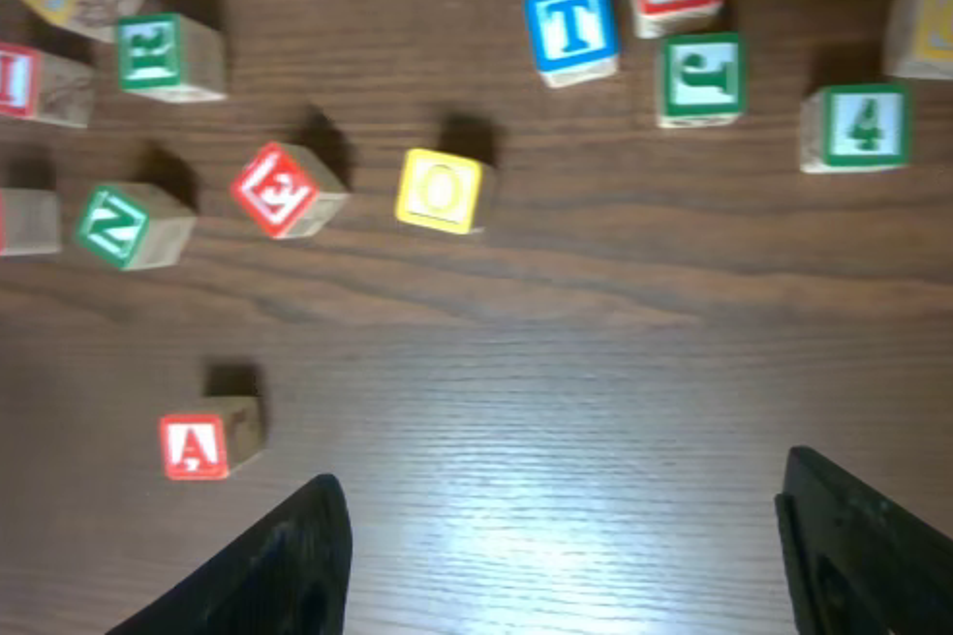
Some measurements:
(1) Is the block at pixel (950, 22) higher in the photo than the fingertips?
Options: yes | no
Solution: yes
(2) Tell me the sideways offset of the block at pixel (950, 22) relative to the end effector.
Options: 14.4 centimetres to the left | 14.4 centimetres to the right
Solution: 14.4 centimetres to the right
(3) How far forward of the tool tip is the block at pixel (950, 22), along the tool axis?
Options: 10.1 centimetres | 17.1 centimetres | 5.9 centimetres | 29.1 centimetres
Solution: 17.1 centimetres
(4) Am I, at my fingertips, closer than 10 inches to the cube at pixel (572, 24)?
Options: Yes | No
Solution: Yes
